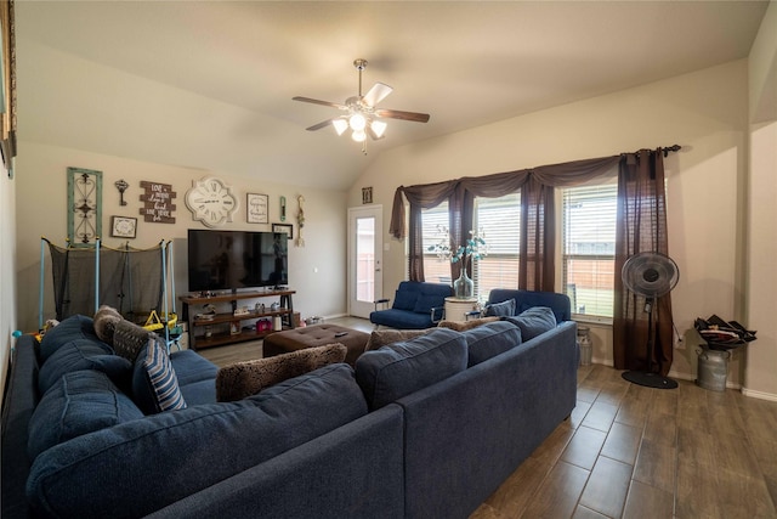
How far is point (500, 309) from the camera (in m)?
2.93
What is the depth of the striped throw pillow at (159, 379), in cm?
126.4
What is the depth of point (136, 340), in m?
1.72
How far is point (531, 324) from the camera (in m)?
2.35
